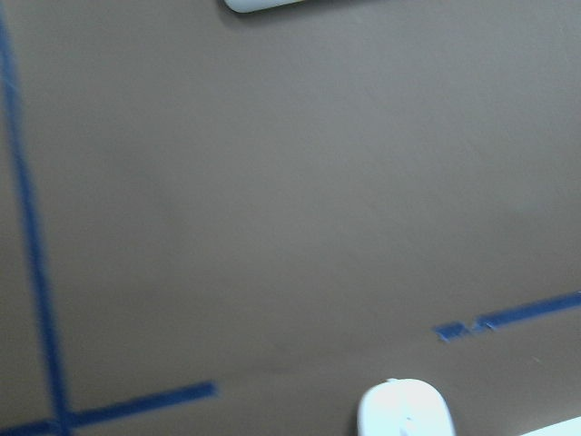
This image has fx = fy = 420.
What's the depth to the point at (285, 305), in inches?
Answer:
approx. 10.5 inches
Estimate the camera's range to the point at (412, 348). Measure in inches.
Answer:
approx. 10.7 inches
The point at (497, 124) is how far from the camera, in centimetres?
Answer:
approx. 28.6 centimetres
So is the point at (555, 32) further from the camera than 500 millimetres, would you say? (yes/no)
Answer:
no
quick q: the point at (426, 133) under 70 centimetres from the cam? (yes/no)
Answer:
yes
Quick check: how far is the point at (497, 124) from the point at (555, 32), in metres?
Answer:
approx. 0.080 metres
